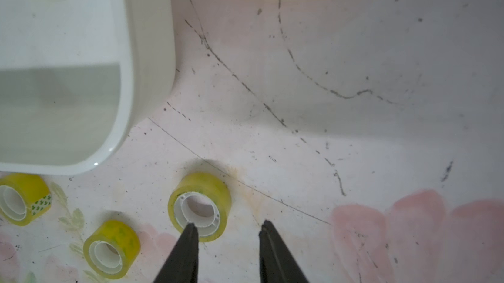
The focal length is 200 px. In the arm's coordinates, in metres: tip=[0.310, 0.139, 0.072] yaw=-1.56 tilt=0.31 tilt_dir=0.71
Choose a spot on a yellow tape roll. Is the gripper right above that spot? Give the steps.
Yellow tape roll: at (204, 193)
Going straight down, the gripper lands at: (244, 172)
Offset right in the image ~ -0.025 m
Offset up in the image ~ -0.010 m
Image right, in the arm's axes = (cos(yaw), sin(yaw)) = (cos(-1.56), sin(-1.56)) = (0.011, -1.000)
Image up, in the arm's axes = (-sin(yaw), cos(yaw)) = (1.000, 0.011)
Move = offset right * image right + offset up * image up = -0.025 * (0.011, -1.000) + (-0.010) * (1.000, 0.011) = (-0.010, 0.025) m
Target = tip + move = (0.310, 0.139) + (-0.010, 0.025) = (0.300, 0.164) m
Distance to move = sqrt((-0.010)**2 + 0.025**2) = 0.027 m
Lined up (within 0.02 m)? 0.027 >= 0.02, so no
